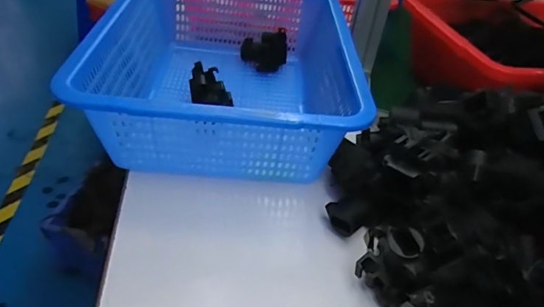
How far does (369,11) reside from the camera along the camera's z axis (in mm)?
607

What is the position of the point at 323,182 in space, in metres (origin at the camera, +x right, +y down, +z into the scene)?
(0.059, 0.033, 0.481)

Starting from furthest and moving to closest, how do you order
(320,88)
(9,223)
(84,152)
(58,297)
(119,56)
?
(84,152) → (9,223) → (58,297) → (320,88) → (119,56)

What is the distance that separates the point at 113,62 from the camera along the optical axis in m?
0.496

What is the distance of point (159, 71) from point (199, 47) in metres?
0.094

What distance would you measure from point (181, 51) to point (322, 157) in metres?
0.376

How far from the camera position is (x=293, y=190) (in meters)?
0.482

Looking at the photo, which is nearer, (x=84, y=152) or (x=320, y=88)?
(x=320, y=88)

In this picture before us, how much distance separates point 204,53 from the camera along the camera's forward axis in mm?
720

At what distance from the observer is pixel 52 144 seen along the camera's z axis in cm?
166.3

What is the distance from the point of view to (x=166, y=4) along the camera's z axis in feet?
2.208

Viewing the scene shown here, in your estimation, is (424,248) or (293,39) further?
(293,39)

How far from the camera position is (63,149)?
163.2cm

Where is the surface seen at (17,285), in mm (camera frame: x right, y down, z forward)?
(-667, 345, 1138)

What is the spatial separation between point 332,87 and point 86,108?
31.1cm

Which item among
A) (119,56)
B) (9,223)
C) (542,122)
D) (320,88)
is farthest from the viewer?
(9,223)

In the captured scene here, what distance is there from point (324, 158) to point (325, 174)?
38 mm

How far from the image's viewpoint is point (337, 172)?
465 millimetres

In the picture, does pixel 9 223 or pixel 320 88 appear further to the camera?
pixel 9 223

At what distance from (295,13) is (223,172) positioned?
0.359 meters

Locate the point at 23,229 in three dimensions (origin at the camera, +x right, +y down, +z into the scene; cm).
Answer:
(-74.0, 22.6, 128.8)

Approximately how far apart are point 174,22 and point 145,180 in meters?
0.334

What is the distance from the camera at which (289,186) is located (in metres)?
0.482
